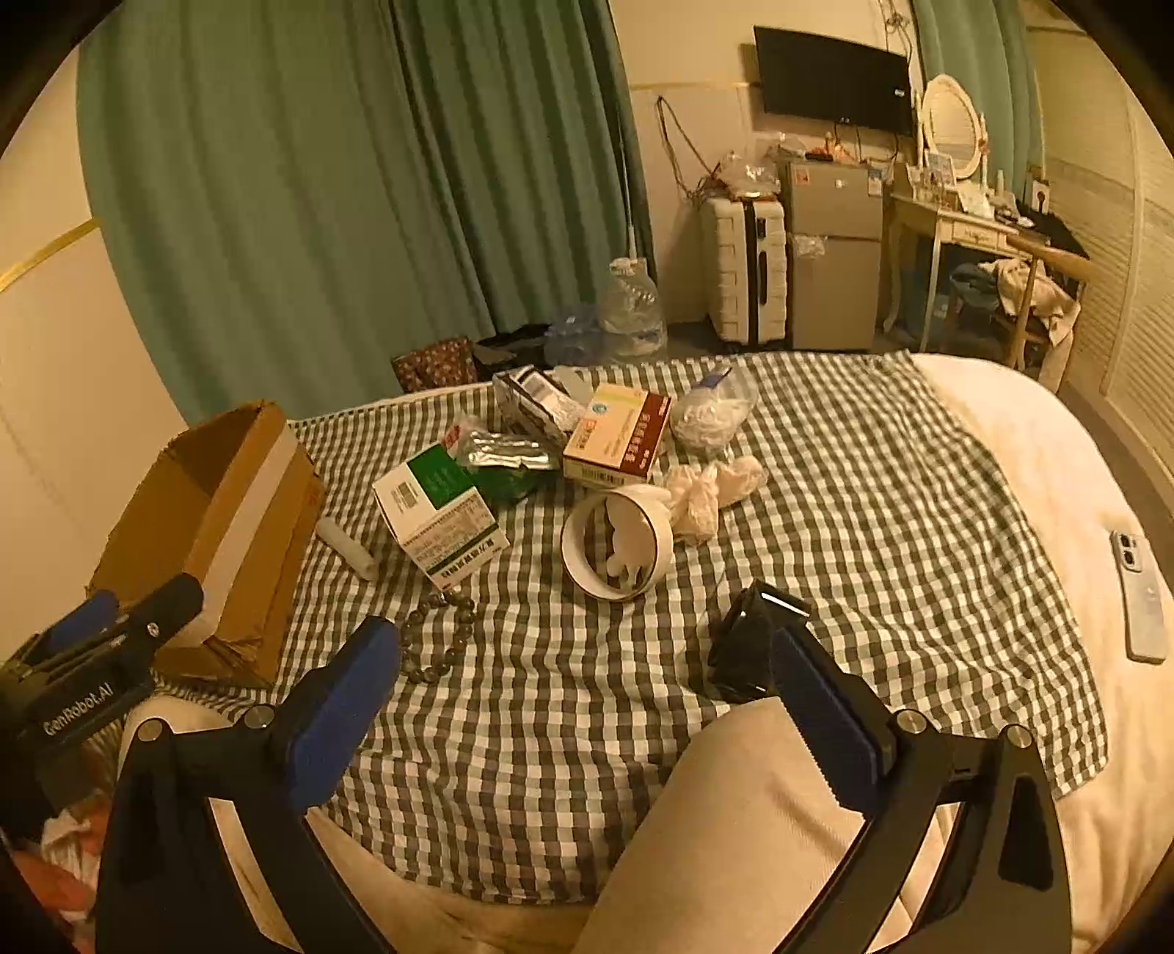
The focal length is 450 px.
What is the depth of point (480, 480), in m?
0.386
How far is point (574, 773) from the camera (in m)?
0.226
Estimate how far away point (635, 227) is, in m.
1.630
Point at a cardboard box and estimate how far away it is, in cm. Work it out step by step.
Pixel: (613, 445)
Opposite edges: (578, 424), (656, 450)
Size in pixels = sqrt((656 - 578)^2 + (450 - 424)^2) = 82 px
Actual size ≈ 6.8 cm
Distance = focal length * actual size / size in pixels = 450 * 6.8 / 82 = 37.3 cm
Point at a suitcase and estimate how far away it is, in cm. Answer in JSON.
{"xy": [743, 246], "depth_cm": 128.1}
